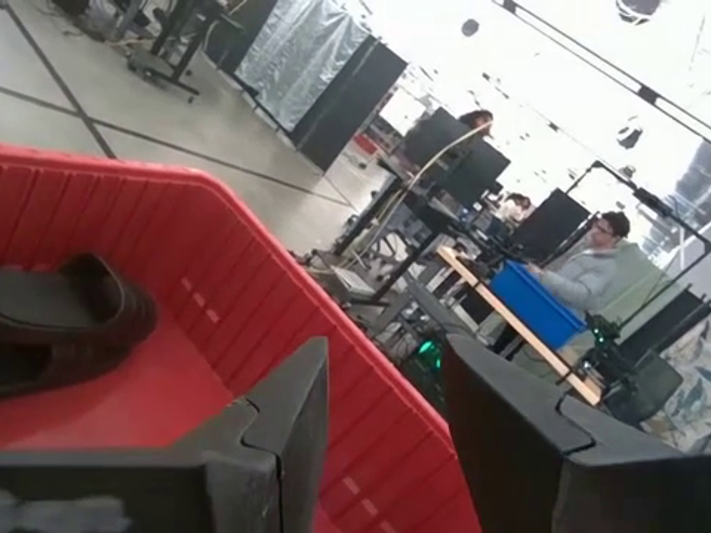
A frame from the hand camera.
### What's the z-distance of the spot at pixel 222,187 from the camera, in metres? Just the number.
0.645

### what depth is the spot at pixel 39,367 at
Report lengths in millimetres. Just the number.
474

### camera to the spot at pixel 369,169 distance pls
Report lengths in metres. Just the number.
5.267

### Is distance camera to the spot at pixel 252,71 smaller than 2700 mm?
no

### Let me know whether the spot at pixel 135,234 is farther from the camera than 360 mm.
yes

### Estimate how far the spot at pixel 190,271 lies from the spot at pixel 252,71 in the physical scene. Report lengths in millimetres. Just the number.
5200

